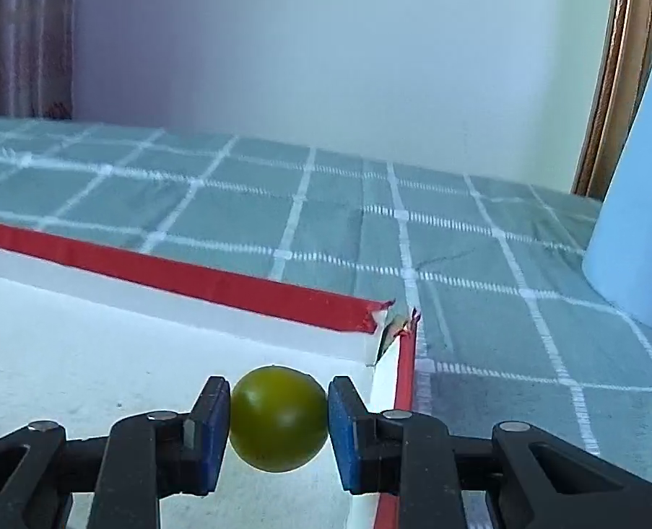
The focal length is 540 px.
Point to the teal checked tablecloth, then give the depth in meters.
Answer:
[573,358], 0.310 meters

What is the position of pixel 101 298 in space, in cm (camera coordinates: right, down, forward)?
(-12.4, 1.9, 28.0)

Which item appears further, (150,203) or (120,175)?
(120,175)

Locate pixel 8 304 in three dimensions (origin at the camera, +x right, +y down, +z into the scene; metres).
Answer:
(-0.179, 0.023, 0.267)

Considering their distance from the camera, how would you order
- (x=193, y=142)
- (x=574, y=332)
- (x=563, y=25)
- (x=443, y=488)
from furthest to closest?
(x=563, y=25), (x=193, y=142), (x=574, y=332), (x=443, y=488)

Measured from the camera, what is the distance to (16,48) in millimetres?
1084

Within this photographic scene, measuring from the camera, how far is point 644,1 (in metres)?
0.712

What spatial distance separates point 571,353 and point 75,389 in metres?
0.286

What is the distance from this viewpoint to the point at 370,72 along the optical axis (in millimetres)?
1039

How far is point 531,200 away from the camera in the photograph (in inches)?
23.12

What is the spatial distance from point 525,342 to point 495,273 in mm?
92

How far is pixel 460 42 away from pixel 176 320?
89.0 cm

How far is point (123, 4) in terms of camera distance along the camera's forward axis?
3.695 feet

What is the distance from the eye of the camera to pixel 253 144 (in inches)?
23.82

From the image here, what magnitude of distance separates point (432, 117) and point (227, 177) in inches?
25.90

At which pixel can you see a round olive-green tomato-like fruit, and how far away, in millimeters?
(279,419), 126 millimeters

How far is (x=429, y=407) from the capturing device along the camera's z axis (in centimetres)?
25.5

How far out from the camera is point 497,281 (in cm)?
38.9

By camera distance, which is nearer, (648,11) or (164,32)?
(648,11)
